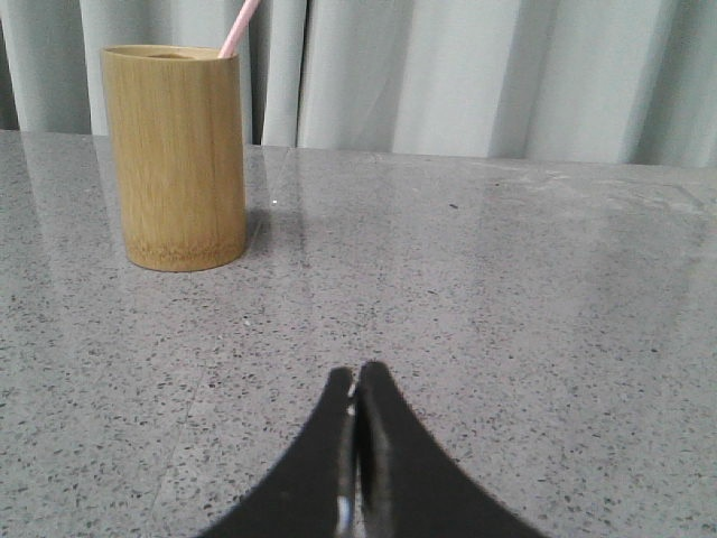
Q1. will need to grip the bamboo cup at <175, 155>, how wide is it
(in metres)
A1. 0.073m

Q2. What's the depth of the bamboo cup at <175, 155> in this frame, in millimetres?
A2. 313mm

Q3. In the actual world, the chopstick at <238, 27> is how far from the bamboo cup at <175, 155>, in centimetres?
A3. 9.1cm

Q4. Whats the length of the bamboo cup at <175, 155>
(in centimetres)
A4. 14.6cm

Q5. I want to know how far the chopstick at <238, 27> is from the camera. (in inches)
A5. 13.3in

